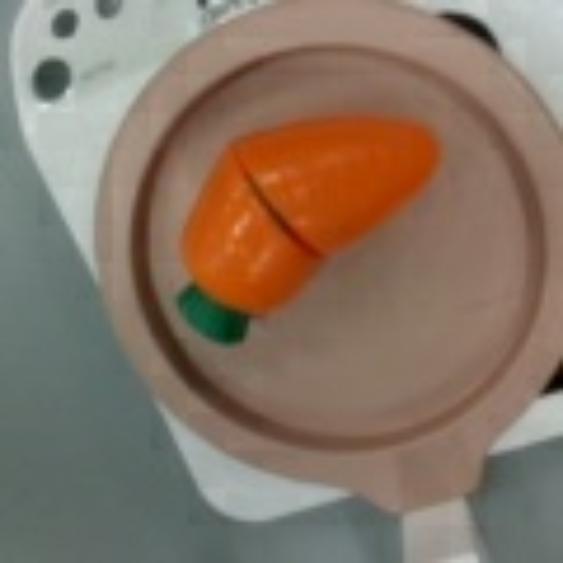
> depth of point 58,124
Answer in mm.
211 millimetres
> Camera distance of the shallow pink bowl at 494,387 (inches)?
7.8 inches
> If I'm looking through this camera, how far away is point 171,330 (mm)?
211 millimetres
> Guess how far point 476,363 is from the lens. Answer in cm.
20.2 centimetres
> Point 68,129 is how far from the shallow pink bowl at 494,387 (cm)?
14.3 centimetres
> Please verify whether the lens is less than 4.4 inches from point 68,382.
No
